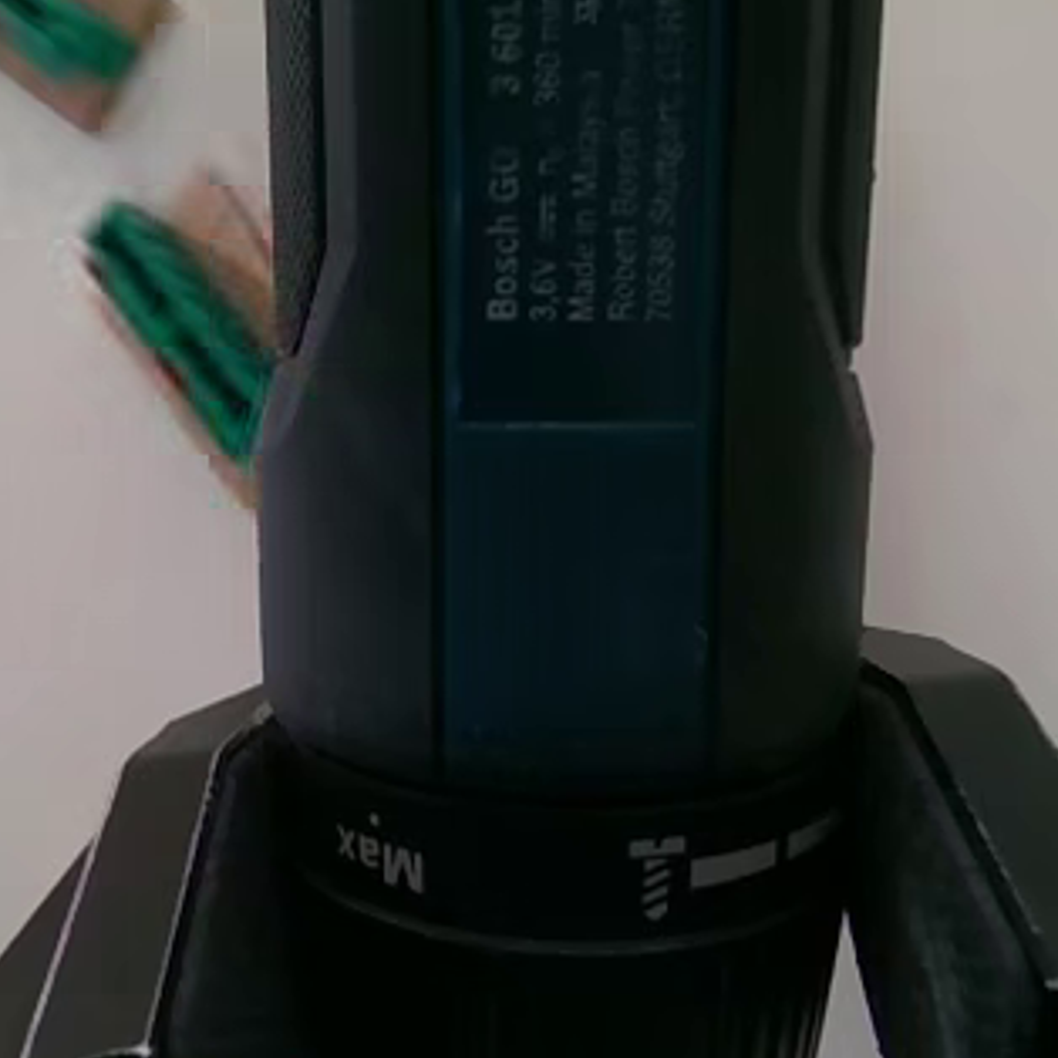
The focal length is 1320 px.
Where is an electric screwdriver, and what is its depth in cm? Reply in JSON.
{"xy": [577, 35], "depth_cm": 6.3}
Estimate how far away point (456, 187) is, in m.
0.065
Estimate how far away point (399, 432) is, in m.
0.069
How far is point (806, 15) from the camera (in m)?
0.064
